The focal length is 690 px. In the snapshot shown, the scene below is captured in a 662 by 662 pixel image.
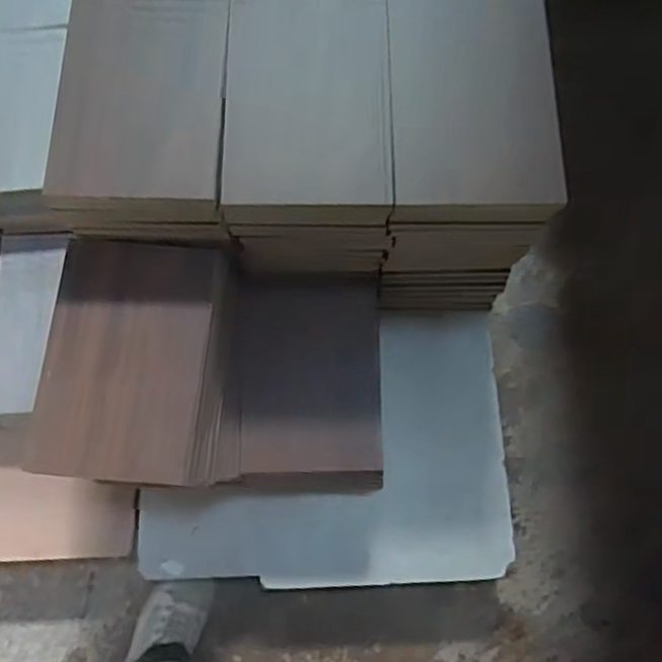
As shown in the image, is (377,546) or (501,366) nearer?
(377,546)

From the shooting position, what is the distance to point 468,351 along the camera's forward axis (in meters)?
1.197

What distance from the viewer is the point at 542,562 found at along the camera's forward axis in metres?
1.226

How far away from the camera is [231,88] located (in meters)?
0.852

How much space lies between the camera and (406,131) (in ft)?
2.772

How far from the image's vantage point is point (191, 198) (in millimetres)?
816

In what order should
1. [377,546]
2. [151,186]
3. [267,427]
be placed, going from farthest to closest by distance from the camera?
1. [377,546]
2. [267,427]
3. [151,186]

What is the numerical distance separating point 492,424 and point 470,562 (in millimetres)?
227

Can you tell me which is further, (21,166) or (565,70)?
(565,70)

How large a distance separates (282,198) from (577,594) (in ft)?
2.947

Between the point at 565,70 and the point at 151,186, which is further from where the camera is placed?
the point at 565,70

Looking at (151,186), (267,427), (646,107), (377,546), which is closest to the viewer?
(151,186)

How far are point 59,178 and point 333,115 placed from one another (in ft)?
1.108

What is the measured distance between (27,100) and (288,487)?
76.6 centimetres

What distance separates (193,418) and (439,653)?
642 millimetres

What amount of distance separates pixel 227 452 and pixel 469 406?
426 mm

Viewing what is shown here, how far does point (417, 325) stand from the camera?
120.4cm

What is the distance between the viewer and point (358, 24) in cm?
89.0

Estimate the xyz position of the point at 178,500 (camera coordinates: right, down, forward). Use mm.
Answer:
(-249, 277, 1122)

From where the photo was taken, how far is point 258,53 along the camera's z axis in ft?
2.858

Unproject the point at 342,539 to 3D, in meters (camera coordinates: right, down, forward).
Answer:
(0.019, 0.343, 1.130)

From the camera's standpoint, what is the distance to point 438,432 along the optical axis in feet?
3.725

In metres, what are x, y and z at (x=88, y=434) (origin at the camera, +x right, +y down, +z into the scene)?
(-0.302, 0.129, 0.854)
